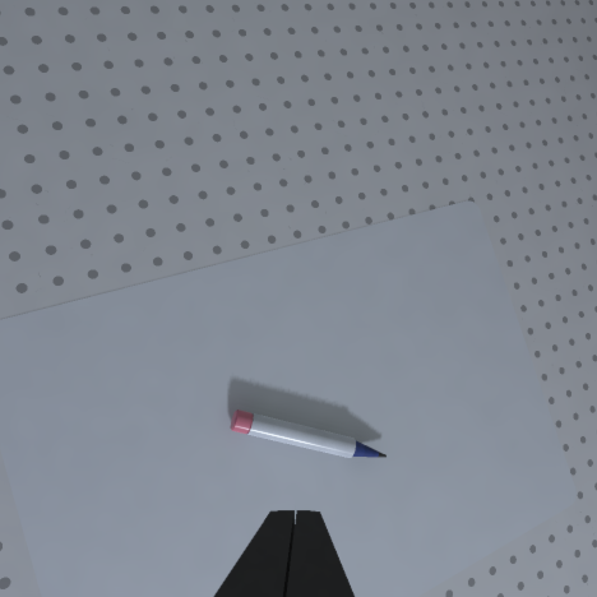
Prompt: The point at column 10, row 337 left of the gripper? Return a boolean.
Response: True

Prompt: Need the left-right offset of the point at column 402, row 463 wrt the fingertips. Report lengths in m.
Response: Right 0.062 m.

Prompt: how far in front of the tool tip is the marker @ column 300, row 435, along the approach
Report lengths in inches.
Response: Around 7.0 in.

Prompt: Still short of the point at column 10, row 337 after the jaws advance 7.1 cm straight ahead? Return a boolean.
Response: True

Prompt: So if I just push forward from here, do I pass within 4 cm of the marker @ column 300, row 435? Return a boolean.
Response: False

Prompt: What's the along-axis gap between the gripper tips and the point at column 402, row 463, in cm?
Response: Around 20.9 cm.

